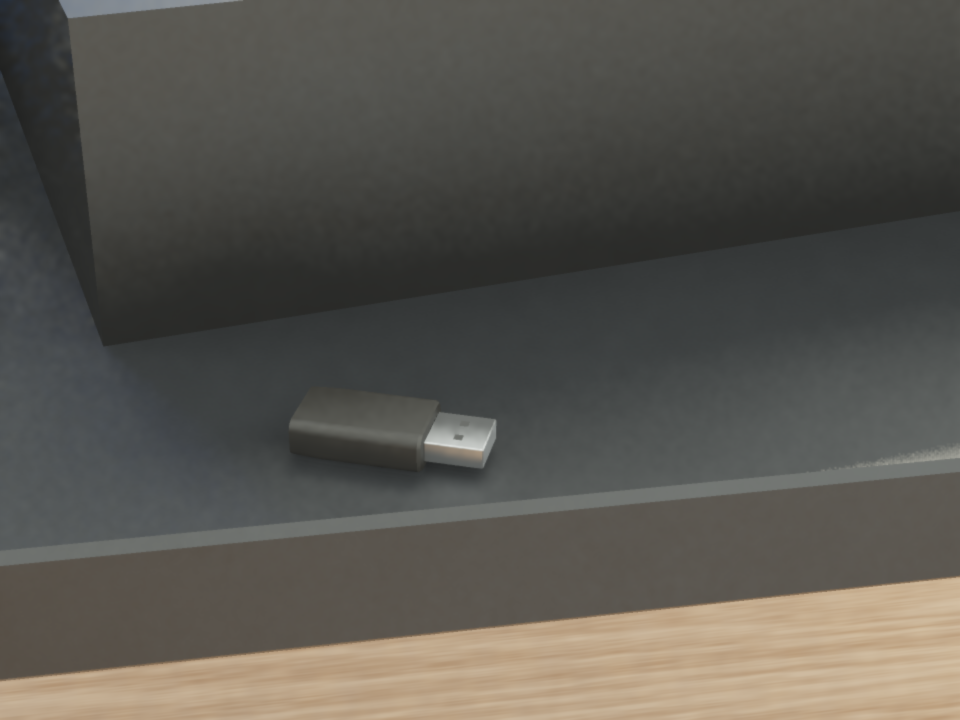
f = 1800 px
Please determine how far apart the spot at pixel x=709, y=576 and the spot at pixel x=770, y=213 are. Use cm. ~11.7 cm
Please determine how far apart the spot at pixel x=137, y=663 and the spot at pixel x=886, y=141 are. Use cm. ~22.3 cm
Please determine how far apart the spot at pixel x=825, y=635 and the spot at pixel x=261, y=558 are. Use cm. ~122.3 cm
